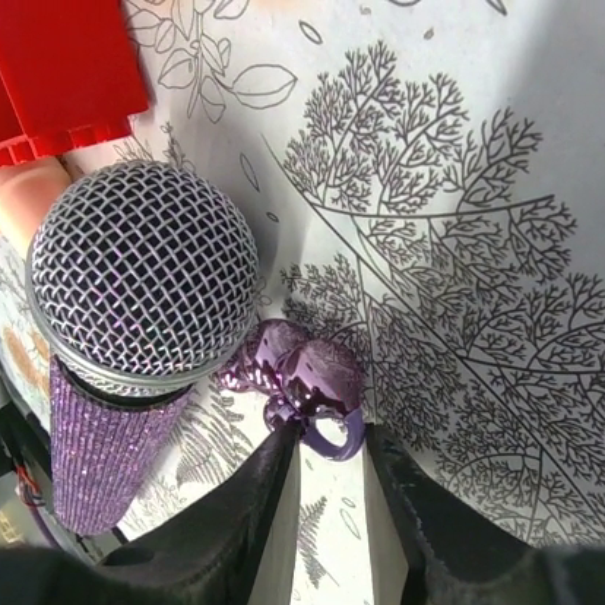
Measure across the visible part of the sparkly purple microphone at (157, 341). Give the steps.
Actual size ~ 4.1 cm
Edge pixels: (54, 354), (247, 331)
Size in pixels = sqrt((247 - 54)**2 + (354 - 331)**2) = 194 px
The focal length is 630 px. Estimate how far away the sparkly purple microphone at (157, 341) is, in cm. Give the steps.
Depth = focal length * actual size / size in pixels = 630 * 4.1 / 194 = 13.3 cm
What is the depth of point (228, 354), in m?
0.147
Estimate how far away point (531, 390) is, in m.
0.113
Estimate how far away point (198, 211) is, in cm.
13.1
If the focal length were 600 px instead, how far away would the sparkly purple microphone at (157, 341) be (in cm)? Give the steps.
Depth = focal length * actual size / size in pixels = 600 * 4.1 / 194 = 12.7 cm
